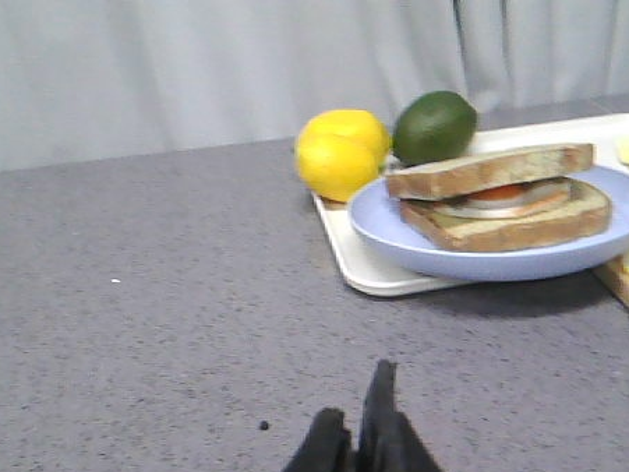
How wide is the whole lemon at (x=334, y=164) from the gripper's point of view? A rough figure will do. Say it as you would aloud.

seven centimetres

The bread at (x=460, y=175) and the whole lemon at (x=334, y=164): which one is nearer to the camera?

the bread

Quick one: depth of the sandwich? A rough figure will do. Say it as you would aloud.

forty-eight centimetres

